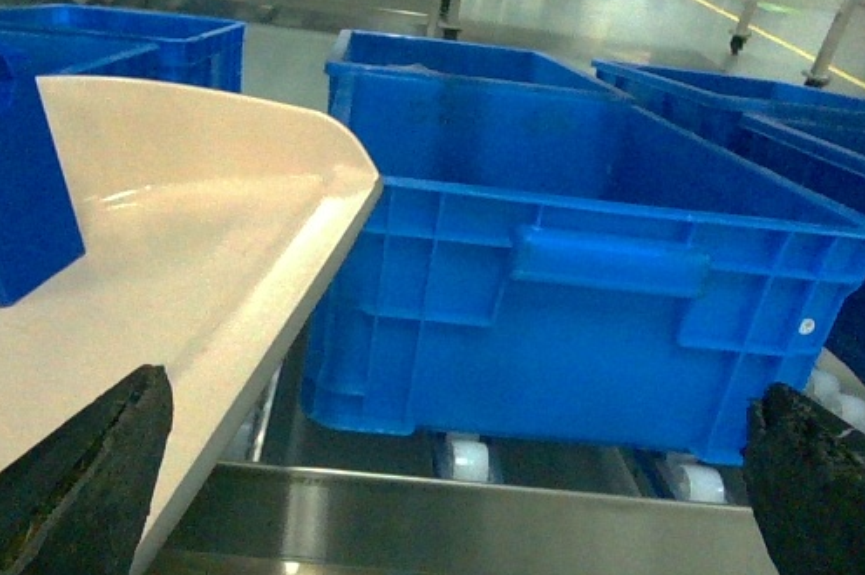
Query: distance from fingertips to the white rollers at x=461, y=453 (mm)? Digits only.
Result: 347
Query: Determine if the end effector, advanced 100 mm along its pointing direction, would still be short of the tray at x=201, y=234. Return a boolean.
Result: True
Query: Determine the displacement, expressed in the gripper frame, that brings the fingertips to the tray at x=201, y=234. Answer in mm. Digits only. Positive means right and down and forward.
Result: -83, 68, 186
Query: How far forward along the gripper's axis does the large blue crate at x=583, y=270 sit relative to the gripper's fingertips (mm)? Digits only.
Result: 246
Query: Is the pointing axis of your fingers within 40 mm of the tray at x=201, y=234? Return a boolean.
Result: False
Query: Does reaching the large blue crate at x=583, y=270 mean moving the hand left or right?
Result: right
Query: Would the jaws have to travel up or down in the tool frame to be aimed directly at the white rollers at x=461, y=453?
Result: down
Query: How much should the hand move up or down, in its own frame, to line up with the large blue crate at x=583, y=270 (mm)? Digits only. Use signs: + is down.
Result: 120
